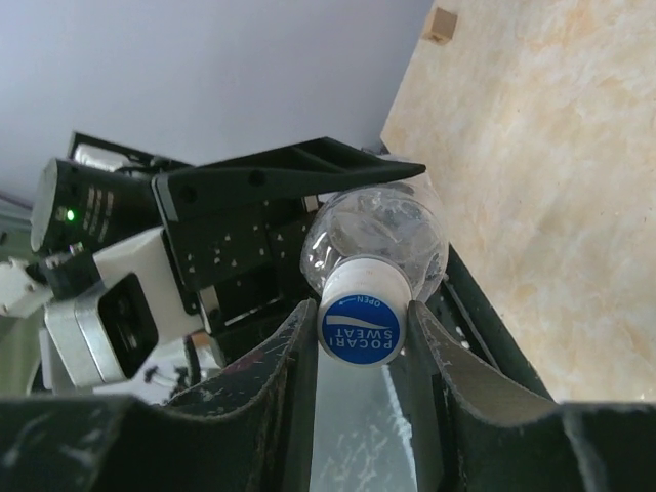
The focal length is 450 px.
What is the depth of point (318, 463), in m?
0.081
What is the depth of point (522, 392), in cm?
7.5
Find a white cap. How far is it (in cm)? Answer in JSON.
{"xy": [366, 291], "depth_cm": 13.5}
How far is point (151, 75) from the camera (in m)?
0.670
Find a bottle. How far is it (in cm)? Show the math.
Location: (372, 238)
Edges: (313, 288), (447, 259)
Apparent span = √((447 − 313)² + (288 − 259)²) = 137 px
Physical span ≈ 6.0 cm
Depth = focal length × physical span ÷ apparent span = 450 × 6.0 ÷ 137 = 19.7 cm
